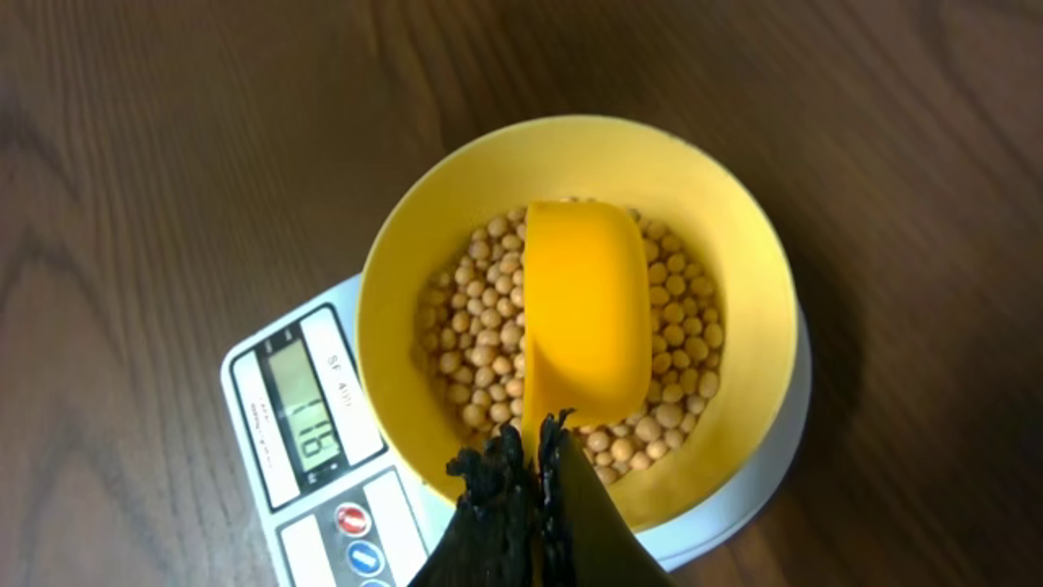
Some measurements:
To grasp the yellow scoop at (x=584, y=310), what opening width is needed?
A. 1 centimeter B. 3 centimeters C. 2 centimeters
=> B
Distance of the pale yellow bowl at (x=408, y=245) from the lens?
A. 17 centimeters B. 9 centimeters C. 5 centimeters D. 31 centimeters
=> A
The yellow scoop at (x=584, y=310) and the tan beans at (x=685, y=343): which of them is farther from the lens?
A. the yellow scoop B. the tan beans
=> B
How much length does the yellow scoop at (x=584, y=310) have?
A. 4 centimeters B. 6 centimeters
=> B
